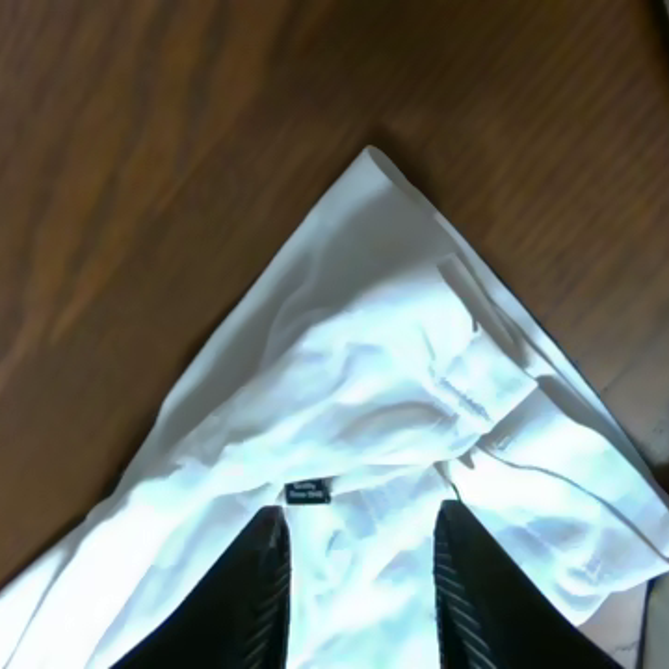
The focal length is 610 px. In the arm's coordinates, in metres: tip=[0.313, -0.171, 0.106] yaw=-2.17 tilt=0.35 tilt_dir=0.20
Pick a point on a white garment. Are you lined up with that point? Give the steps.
White garment: pixel (381, 402)
Where the gripper would land: (439, 382)
Offset right in the image ≈ -0.019 m
Offset up in the image ≈ -0.008 m
Image right, in the arm's axes = (cos(yaw), sin(yaw)) = (cos(-2.17), sin(-2.17)) = (-0.564, -0.826)
Image up, in the arm's axes = (-sin(yaw), cos(yaw)) = (0.826, -0.564)
Move = offset right × image right + offset up × image up = -0.019 × (-0.564, -0.826) + (-0.008) × (0.826, -0.564) = (0.004, 0.020) m
Goal = tip + move = (0.313, -0.171) + (0.004, 0.020) = (0.317, -0.151) m
Distance to move = √(0.004² + 0.020²) = 0.02040 m
Lined up (within 0.02 m)? 0.02040 ≥ 0.02, so no
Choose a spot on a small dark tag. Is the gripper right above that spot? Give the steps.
Small dark tag: pixel (307, 493)
Where the gripper would land: (439, 382)
Offset right in the image ≈ -0.048 m
Offset up in the image ≈ -0.049 m
Image right, in the arm's axes = (cos(yaw), sin(yaw)) = (cos(-2.17), sin(-2.17)) = (-0.564, -0.826)
Image up, in the arm's axes = (-sin(yaw), cos(yaw)) = (0.826, -0.564)
Move = offset right × image right + offset up × image up = -0.048 × (-0.564, -0.826) + (-0.049) × (0.826, -0.564) = (-0.013, 0.067) m
Goal = tip + move = (0.313, -0.171) + (-0.013, 0.067) = (0.300, -0.104) m
Distance to move = √((-0.013)² + 0.067²) = 0.068 m
Lined up (within 0.02 m)? 0.068 ≥ 0.02, so no
